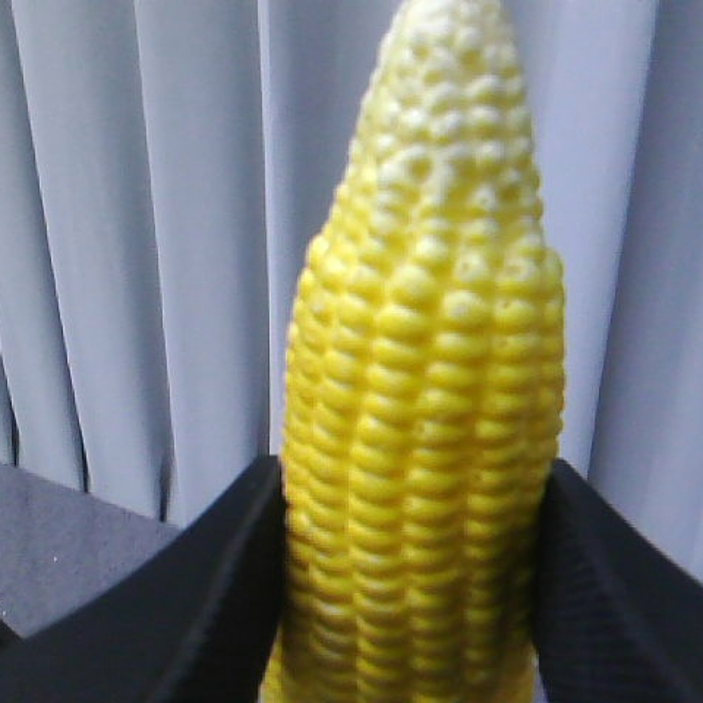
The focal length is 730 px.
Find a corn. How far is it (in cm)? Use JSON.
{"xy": [423, 355], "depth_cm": 9.0}
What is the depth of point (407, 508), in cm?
9.1
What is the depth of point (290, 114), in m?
0.602
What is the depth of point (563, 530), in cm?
9.3
